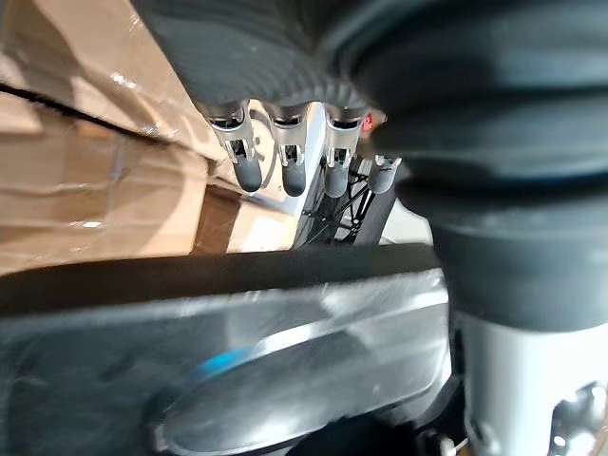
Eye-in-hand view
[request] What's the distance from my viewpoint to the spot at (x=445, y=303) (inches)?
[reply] Depth: 5.9 inches.
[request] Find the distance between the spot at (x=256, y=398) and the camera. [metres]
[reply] Somewhere near 0.130 metres.
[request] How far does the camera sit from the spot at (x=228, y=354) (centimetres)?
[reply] Roughly 11.7 centimetres.
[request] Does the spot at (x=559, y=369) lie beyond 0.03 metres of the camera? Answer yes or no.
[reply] Yes.
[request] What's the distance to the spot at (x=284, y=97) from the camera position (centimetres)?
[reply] Roughly 8.8 centimetres from the viewpoint.
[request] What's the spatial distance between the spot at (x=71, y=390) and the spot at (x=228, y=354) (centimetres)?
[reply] About 5.4 centimetres apart.
